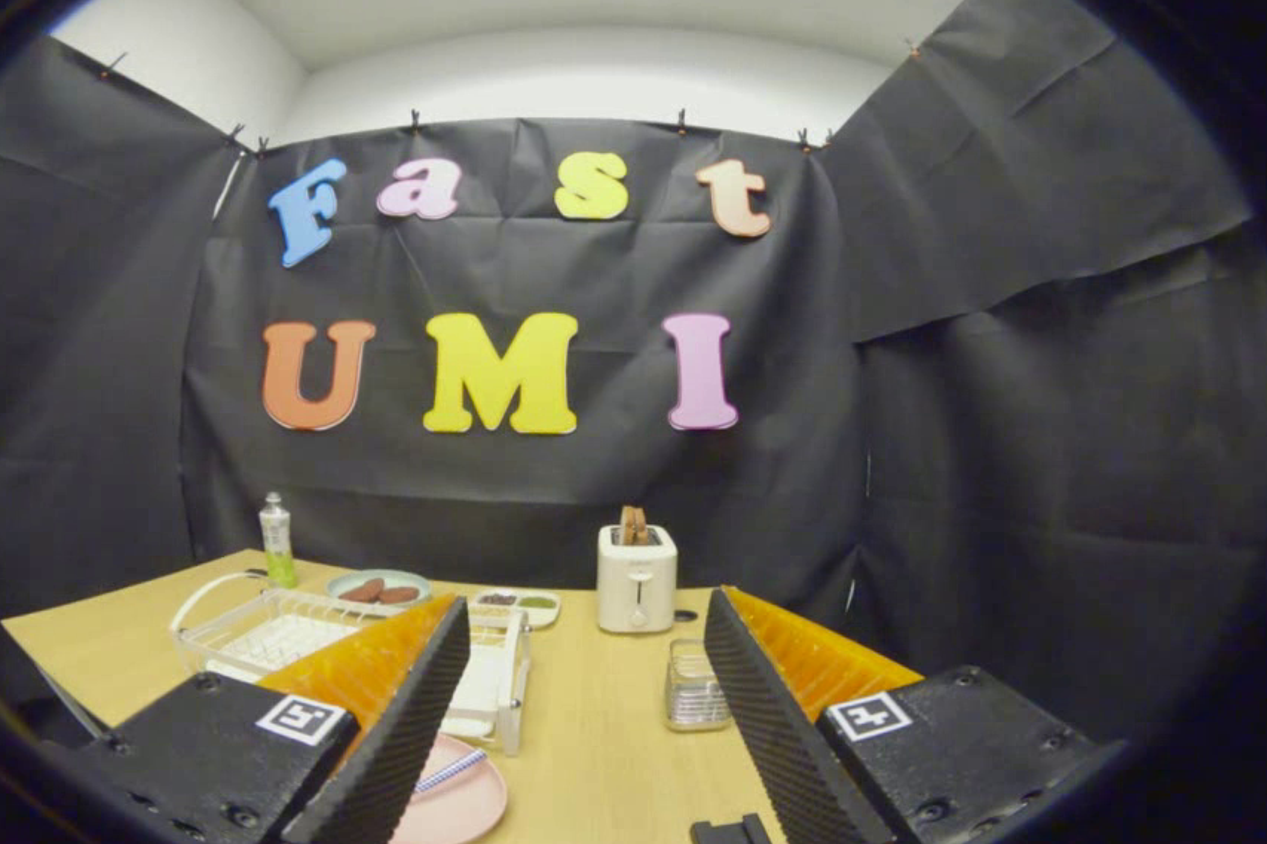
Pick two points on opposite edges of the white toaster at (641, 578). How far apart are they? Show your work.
Real size ≈ 11.8 cm
Opposite edges: (597, 578), (675, 578)
Size in pixels = 675 − 597 = 78 px
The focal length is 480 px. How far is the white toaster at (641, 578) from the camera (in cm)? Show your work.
Depth = focal length × real size / size in pixels = 480 × 11.8 / 78 = 72.6 cm
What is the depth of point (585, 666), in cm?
56.8
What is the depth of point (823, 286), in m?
1.10
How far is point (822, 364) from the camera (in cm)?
107.9
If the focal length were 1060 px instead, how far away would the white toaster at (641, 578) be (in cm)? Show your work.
Depth = focal length × real size / size in pixels = 1060 × 11.8 / 78 = 160.4 cm
